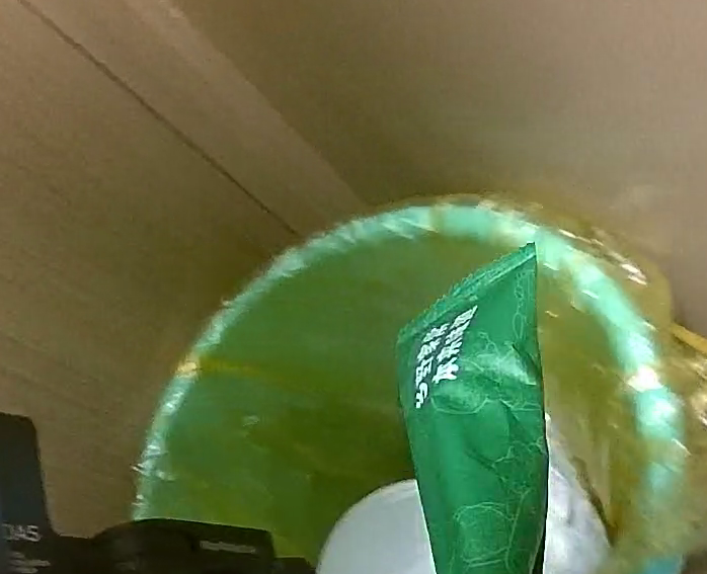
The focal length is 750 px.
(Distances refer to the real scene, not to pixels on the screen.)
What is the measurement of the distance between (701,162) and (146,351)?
1.042 ft

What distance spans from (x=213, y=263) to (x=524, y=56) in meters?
0.238

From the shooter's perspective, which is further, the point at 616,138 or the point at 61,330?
the point at 61,330

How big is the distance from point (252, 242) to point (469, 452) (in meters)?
0.361

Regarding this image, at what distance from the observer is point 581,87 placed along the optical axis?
284mm

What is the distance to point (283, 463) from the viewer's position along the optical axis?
0.468 m

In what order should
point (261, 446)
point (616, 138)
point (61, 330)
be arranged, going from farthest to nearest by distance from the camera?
point (261, 446) → point (61, 330) → point (616, 138)

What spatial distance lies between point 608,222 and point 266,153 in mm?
202

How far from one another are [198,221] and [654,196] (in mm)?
253

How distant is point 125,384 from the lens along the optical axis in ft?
1.419

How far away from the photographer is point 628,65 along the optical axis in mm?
254

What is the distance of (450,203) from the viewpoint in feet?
1.326

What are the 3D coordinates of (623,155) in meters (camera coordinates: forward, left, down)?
(0.307, -0.112, -0.060)

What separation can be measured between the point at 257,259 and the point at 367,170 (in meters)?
0.087

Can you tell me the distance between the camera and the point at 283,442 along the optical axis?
0.468m

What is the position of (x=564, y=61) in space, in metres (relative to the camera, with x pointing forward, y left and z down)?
(0.274, -0.077, -0.089)

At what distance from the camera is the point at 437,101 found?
0.353 meters

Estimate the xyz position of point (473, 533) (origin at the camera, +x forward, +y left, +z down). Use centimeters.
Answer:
(11.5, -1.9, 3.9)

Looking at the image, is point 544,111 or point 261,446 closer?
point 544,111

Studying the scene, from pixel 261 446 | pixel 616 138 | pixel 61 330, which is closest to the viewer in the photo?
pixel 616 138

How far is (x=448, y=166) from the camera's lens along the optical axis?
0.406 meters

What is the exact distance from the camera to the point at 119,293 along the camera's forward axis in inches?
16.25
